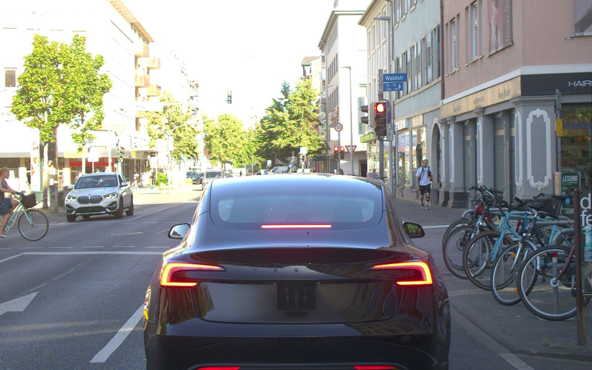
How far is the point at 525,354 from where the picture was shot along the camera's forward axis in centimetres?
849

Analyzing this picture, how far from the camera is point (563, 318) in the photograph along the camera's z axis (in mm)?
9935

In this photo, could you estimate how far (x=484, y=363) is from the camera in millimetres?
8148

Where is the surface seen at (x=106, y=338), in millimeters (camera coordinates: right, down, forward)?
(-1692, 1408, 9527)

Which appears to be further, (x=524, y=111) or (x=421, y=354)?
(x=524, y=111)

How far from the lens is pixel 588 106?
27.1 meters

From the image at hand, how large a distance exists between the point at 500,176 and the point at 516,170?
2208 mm

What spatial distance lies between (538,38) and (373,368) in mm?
22748

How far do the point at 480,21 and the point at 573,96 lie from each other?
26.6ft

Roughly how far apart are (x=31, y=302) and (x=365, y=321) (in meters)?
7.17

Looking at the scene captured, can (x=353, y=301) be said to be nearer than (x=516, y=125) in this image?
Yes

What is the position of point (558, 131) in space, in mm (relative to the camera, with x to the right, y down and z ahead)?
(6758, -1269, 26995)

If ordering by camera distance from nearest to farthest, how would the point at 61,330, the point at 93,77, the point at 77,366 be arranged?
the point at 77,366
the point at 61,330
the point at 93,77

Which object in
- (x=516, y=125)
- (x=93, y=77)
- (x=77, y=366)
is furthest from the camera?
(x=93, y=77)

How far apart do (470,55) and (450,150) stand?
465 cm

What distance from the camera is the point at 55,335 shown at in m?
9.67

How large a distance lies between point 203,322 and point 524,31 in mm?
23838

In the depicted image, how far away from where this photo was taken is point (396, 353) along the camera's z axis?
5.67 meters

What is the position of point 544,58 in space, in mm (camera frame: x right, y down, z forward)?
(6424, -3133, 27143)

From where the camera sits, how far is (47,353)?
28.5 ft

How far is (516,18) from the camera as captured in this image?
28.8 metres

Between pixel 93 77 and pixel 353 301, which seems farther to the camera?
pixel 93 77

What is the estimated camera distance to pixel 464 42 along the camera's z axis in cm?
3794
